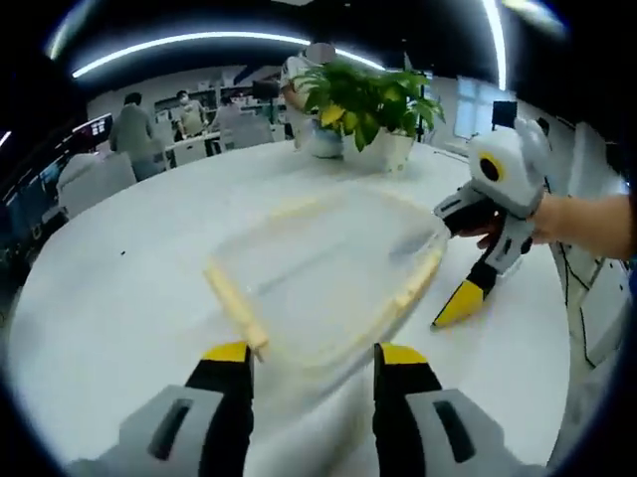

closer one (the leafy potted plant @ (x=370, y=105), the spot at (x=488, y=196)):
the spot at (x=488, y=196)
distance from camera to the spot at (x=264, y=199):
362mm
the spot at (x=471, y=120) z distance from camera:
3048mm
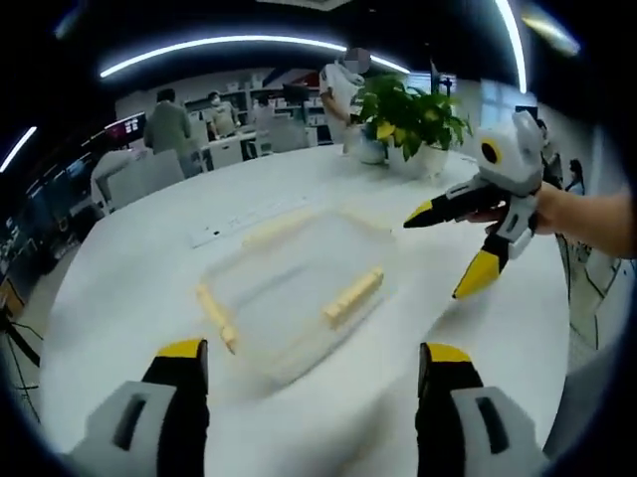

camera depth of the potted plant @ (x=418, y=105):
431mm
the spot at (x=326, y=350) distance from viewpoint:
179mm
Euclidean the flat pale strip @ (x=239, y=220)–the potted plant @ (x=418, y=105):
551mm
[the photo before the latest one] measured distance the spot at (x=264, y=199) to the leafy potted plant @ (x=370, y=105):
325mm
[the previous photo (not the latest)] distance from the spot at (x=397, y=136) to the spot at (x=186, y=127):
4186mm
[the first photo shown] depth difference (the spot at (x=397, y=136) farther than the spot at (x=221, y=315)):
264mm
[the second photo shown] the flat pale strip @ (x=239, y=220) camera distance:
391mm
